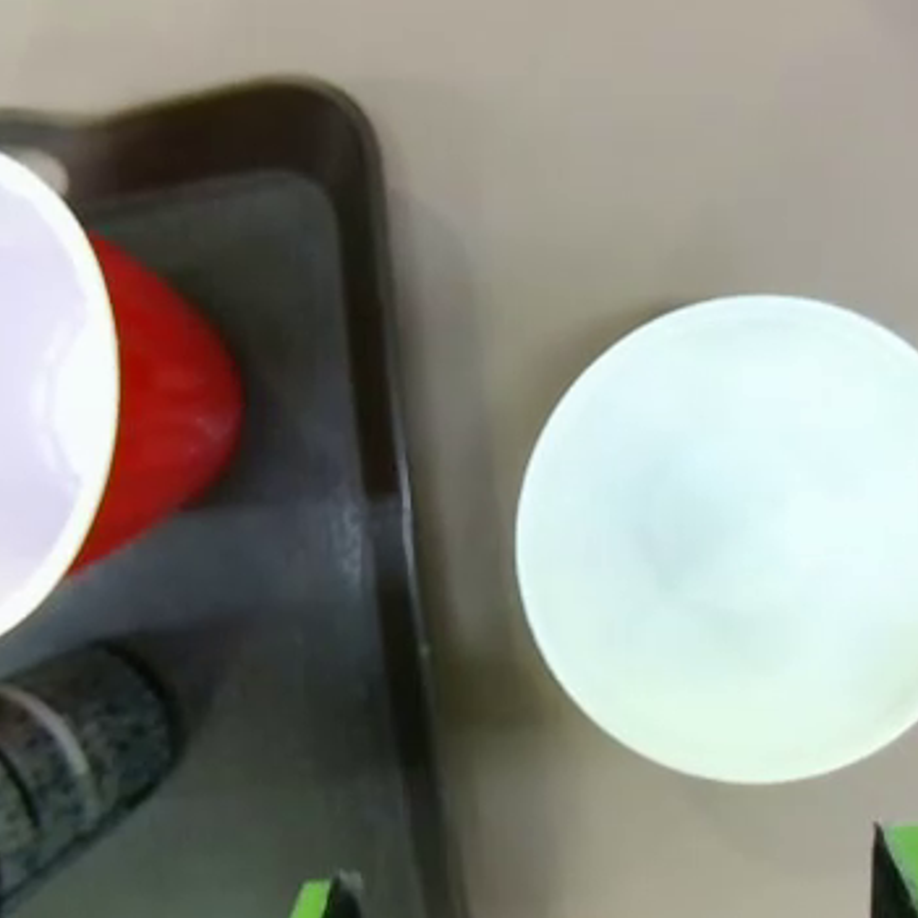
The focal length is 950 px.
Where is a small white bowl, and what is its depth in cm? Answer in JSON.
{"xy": [759, 534], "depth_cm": 24.1}
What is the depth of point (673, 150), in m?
0.241
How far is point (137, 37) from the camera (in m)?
0.227
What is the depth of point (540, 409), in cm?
24.5
